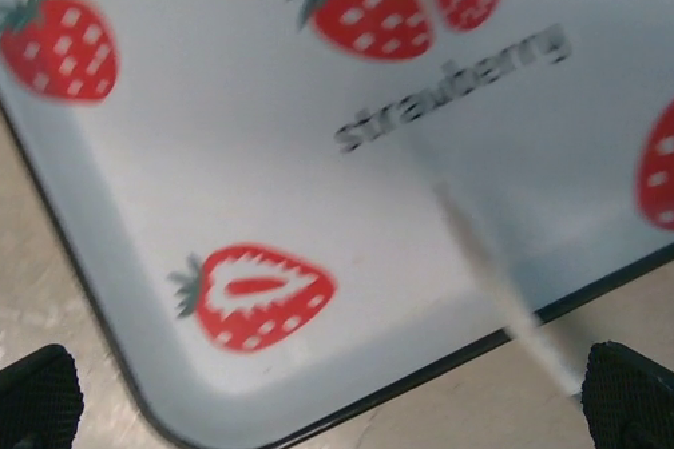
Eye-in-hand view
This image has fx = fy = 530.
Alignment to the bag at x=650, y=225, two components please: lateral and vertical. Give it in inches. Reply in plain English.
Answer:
I'd need a view that shows the bag, and this one doesn't.
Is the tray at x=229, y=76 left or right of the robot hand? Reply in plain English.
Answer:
I'd say left.
